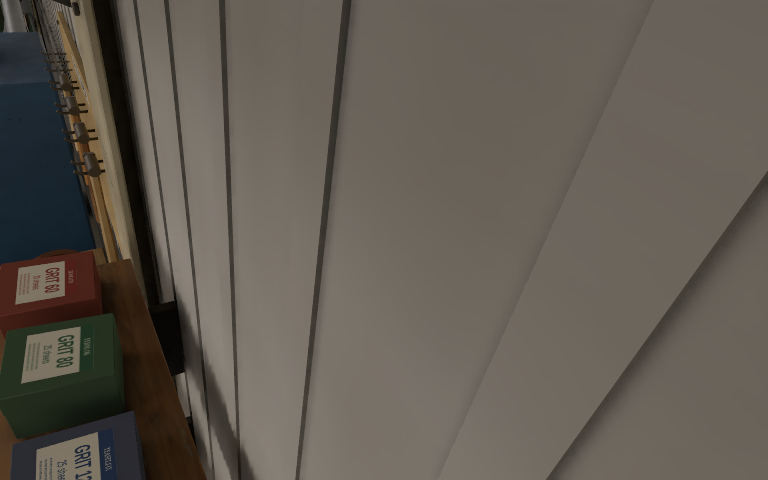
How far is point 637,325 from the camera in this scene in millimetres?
120

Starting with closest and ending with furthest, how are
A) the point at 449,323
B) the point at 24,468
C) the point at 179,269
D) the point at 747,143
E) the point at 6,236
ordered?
the point at 747,143
the point at 449,323
the point at 24,468
the point at 179,269
the point at 6,236

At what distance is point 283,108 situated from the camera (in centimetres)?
28.3

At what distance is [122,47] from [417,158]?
72.8cm

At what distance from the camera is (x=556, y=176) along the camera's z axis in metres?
0.135

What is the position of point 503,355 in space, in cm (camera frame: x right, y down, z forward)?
(3.9, 3.8, 16.4)

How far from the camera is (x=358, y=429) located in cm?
29.5

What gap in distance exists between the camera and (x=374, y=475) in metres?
0.290

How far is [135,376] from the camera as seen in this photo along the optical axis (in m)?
0.709

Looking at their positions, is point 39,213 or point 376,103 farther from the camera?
point 39,213

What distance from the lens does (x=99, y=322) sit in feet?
2.201

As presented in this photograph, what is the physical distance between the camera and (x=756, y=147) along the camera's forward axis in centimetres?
9.1

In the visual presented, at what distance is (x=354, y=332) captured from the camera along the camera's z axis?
0.884ft

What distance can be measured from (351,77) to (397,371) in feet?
0.445

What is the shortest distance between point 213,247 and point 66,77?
4.487 ft

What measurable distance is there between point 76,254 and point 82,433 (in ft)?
1.067

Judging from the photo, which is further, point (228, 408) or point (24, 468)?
point (228, 408)

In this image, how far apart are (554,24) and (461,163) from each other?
5.3 centimetres

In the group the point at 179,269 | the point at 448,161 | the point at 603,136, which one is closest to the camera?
the point at 603,136

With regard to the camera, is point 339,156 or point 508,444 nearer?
point 508,444

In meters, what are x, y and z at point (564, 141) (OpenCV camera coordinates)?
(0.047, -0.026, 0.131)

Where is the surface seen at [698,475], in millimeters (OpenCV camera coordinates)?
(75, 56, 120)

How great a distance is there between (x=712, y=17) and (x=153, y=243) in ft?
3.313
